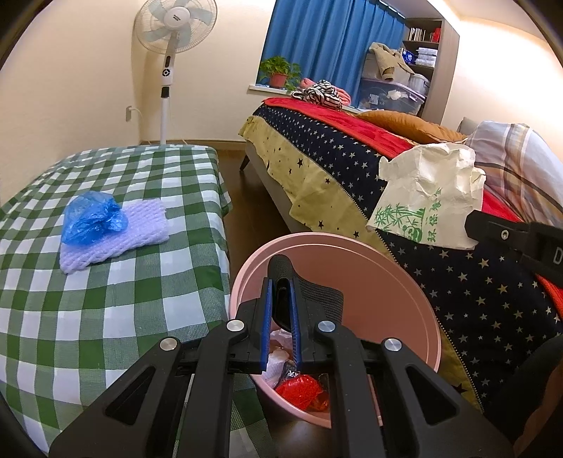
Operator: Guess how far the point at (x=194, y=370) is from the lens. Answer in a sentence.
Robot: Relative to the camera, the point at (x=194, y=370) sits at a depth of 61 mm.
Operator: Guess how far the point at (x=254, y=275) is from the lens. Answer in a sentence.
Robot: Relative to the camera, the point at (x=254, y=275) sits at a depth of 233 mm.
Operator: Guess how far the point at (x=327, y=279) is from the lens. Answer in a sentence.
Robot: Relative to the camera, the point at (x=327, y=279) sits at a depth of 322 mm.
